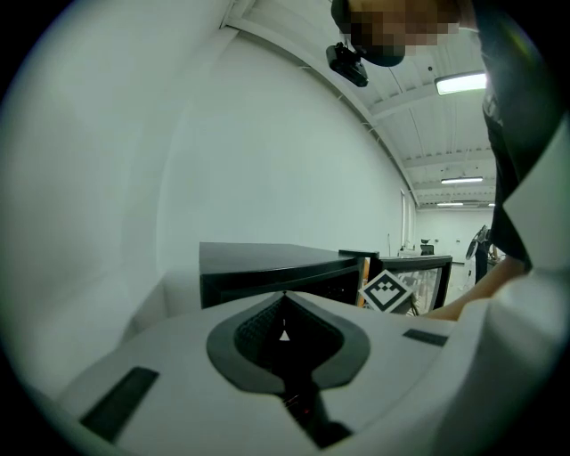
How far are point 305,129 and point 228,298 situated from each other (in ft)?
3.669

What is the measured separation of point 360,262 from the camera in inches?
12.18

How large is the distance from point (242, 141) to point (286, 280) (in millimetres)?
725

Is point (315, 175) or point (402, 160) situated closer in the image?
point (315, 175)

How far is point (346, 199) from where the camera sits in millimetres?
1150

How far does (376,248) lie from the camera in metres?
1.599

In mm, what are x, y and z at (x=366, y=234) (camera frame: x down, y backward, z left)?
(83, -1406, -927)

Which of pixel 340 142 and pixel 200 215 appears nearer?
pixel 200 215

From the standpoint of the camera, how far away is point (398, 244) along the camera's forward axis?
2.395 metres

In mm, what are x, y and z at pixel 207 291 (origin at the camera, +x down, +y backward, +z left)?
(67, -121, 82)

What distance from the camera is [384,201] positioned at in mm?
1783

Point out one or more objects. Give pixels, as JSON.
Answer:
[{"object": "appliance", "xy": [267, 264]}]

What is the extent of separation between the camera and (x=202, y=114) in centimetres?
48.5

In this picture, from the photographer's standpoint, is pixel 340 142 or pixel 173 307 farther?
pixel 340 142

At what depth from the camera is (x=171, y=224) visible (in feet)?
1.485

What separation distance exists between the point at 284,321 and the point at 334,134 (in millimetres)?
1450

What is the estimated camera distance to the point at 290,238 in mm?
808

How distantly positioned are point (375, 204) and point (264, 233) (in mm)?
1586
